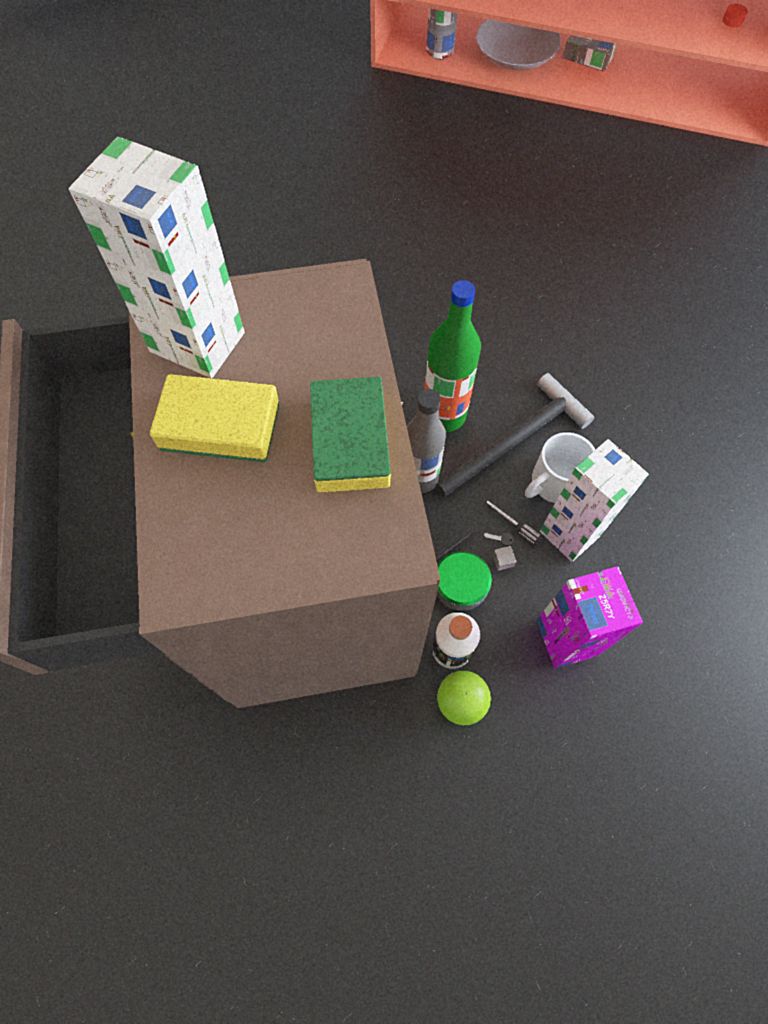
[INFO] the bottle near (427, 439)/the sponge near (349, 434) closer to camera: sponge
[INFO] the block near (504, 558)/the surface at (264, 139) closer to camera: block near (504, 558)
[INFO] the surface at (398, 455)/the surface at (492, 533) closer to camera: surface at (398, 455)
[INFO] the surface at (390, 1010)/the surface at (174, 37) closer to camera: surface at (390, 1010)
[INFO] the surface at (287, 286)/the can near (463, 581) closer to camera: surface at (287, 286)
